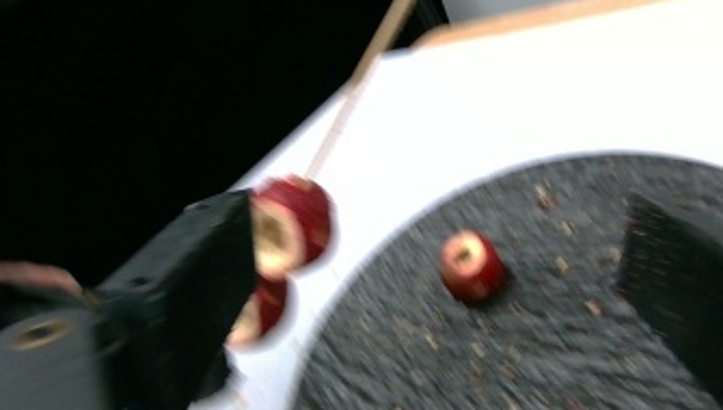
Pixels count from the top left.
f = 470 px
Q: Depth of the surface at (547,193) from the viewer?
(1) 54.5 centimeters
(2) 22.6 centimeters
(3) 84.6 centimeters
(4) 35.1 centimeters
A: (2)
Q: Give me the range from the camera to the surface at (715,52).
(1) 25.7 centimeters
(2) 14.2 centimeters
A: (1)
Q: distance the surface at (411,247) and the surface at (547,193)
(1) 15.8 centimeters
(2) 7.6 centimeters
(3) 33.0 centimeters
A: (2)
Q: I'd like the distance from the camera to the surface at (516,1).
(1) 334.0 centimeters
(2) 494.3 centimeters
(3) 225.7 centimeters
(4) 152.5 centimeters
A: (4)
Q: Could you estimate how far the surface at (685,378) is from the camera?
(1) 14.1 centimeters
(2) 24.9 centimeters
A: (1)
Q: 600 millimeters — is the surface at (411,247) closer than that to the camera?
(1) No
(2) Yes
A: (2)
